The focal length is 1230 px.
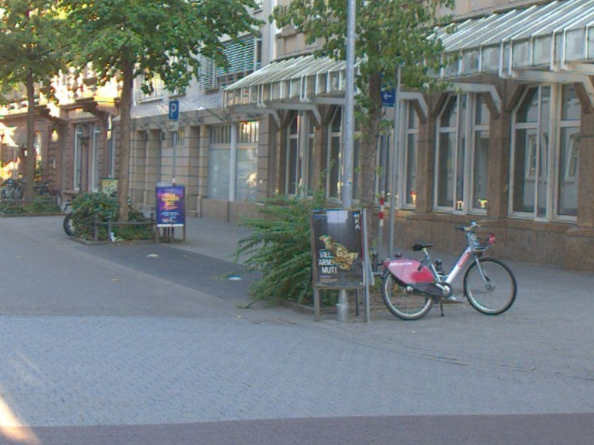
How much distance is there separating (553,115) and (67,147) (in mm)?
39396

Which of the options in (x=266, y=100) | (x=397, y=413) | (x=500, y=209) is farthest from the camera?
(x=266, y=100)

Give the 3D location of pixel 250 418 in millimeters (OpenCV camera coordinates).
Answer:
(-303, 1209, 7983)

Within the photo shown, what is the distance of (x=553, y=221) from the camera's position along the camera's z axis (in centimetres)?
2116

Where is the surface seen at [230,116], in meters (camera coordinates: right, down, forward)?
(-2.04, -3.11, 37.51)

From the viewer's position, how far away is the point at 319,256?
1450 cm

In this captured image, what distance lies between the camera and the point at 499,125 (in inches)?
894

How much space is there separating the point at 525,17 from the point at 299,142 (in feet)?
41.1

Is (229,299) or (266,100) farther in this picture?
(266,100)

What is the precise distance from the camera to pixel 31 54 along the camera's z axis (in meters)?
41.7

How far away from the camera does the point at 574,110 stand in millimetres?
21358

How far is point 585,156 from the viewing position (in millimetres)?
20216

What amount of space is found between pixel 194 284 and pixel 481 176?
7.78 meters

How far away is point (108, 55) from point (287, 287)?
1158cm

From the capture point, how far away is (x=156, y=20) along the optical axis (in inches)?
1080

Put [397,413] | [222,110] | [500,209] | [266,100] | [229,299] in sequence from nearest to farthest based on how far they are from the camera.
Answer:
[397,413] < [229,299] < [500,209] < [266,100] < [222,110]

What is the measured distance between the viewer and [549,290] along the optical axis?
17.1 m

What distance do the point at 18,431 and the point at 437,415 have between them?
9.19 feet

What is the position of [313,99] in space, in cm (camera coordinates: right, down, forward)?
(35, -263, 2758)

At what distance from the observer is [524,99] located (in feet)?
73.7

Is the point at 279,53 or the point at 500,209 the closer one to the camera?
the point at 500,209

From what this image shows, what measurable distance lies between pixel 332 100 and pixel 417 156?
2.44m

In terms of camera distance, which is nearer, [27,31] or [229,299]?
[229,299]
